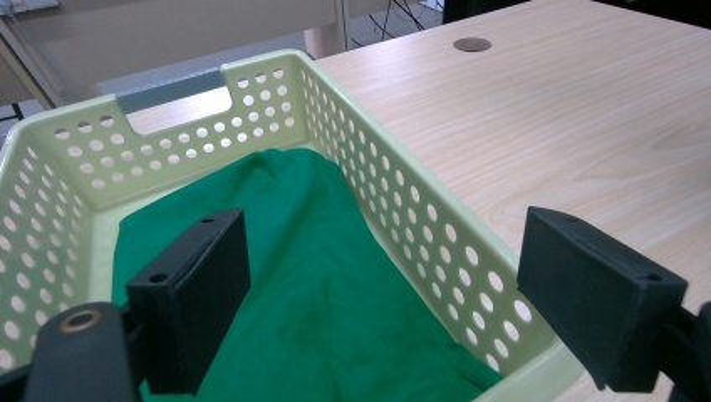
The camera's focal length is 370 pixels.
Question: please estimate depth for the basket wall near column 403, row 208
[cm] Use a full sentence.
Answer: In camera coordinates, the basket wall near column 403, row 208 has a depth of 20.6 cm.

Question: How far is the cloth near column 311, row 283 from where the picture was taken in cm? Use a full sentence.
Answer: The camera sees the cloth near column 311, row 283 at a depth of 20.9 cm.

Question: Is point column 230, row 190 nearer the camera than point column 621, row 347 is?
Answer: Nope

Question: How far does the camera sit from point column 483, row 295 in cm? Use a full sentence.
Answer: In this image, the depth of point column 483, row 295 is roughly 16.0 cm.

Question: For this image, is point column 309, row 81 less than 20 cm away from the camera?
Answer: Nope

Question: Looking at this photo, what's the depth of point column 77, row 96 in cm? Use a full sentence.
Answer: The photo places point column 77, row 96 at a depth of 141.6 cm.

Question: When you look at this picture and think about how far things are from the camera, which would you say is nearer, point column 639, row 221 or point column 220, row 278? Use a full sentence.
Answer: Looking at point column 639, row 221 and point column 220, row 278, what sits nearer the lens is point column 220, row 278.

